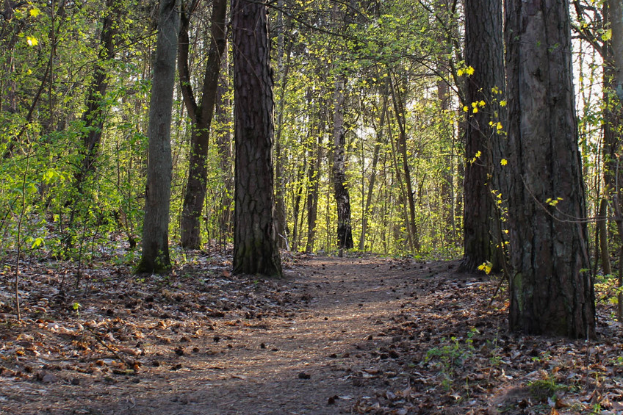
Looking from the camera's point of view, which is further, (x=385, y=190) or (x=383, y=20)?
(x=385, y=190)

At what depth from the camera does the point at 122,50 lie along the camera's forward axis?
13.7 meters

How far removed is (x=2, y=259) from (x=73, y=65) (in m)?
9.72

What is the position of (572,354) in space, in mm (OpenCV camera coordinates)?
(2045, 1137, 5395)

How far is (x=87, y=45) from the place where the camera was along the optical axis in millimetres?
15911

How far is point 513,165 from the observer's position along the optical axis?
235 inches

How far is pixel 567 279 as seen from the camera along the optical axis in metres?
5.89

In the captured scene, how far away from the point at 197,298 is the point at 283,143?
38.2ft

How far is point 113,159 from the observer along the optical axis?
14.0 m

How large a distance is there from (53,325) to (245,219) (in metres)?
4.39

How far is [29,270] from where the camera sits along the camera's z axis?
31.1 feet

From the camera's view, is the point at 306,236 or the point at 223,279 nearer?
the point at 223,279

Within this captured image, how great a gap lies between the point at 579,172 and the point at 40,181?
16.6 ft

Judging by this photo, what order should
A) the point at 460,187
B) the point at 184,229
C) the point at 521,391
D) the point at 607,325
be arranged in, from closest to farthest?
the point at 521,391
the point at 607,325
the point at 184,229
the point at 460,187

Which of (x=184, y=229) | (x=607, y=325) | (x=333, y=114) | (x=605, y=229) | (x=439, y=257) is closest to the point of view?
(x=607, y=325)

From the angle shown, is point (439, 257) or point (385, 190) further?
point (385, 190)

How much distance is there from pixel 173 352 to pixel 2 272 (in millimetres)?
2414

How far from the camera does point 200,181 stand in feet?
45.1

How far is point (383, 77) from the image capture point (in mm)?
19084

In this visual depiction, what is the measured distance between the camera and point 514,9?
5.82 metres

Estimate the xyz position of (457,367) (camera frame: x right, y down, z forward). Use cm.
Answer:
(116, 126, 546)

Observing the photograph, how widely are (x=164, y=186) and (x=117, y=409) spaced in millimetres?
4731

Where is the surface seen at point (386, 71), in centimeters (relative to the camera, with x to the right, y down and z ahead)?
(173, -315, 1501)
